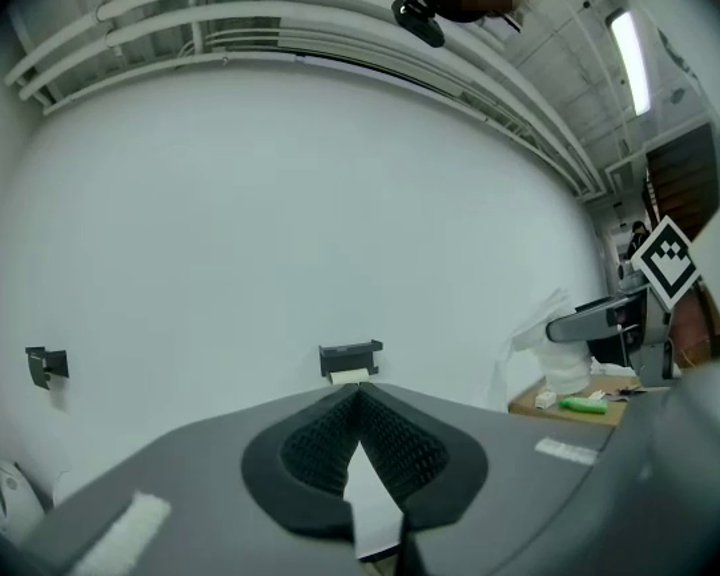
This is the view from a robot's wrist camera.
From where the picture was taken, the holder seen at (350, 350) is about 52.7cm away.
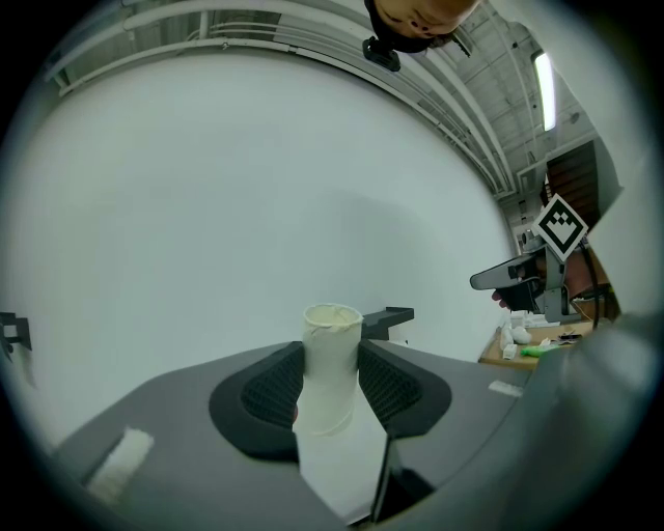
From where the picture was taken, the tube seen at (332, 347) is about 10.0cm away.
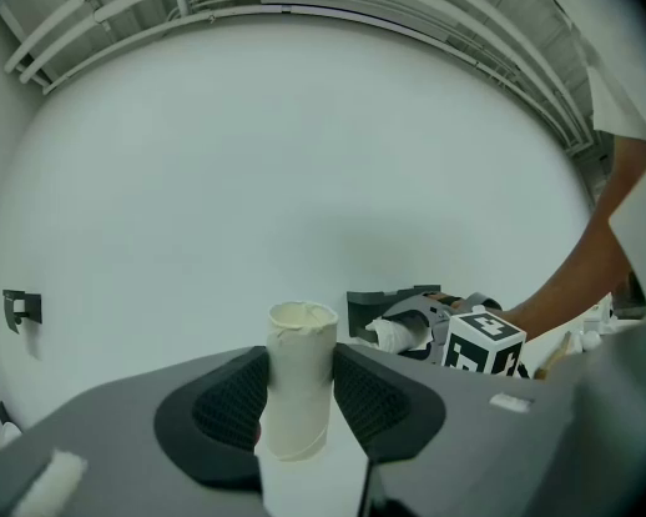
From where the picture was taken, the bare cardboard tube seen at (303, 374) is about 10.1cm away.
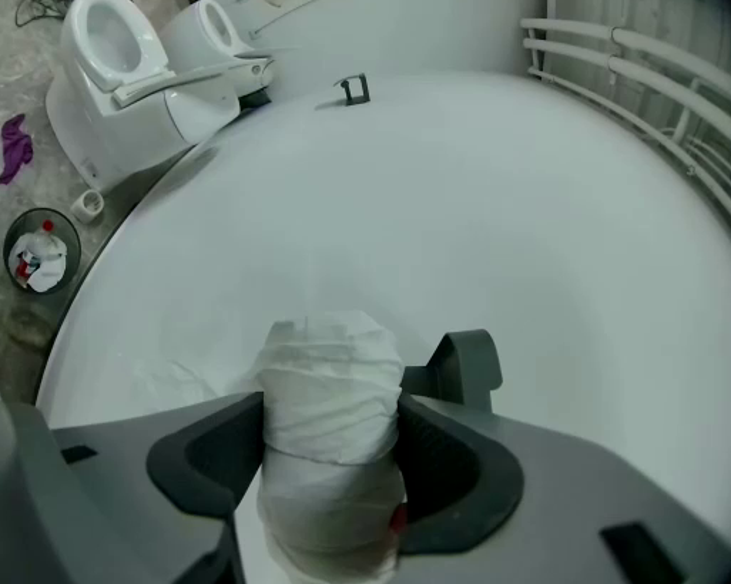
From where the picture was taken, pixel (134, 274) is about 33.1cm away.
